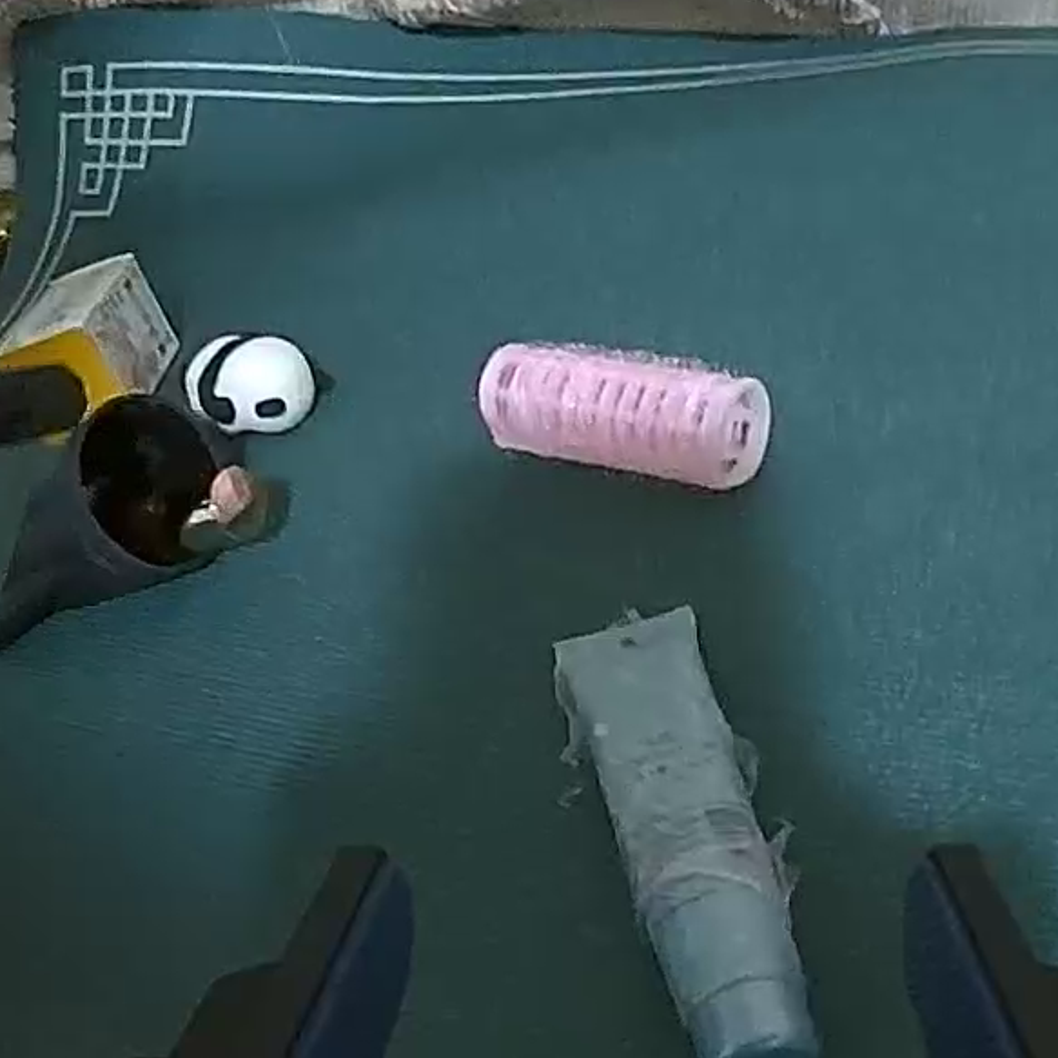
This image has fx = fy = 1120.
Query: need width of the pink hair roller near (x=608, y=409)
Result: It's about 2.7 cm across.
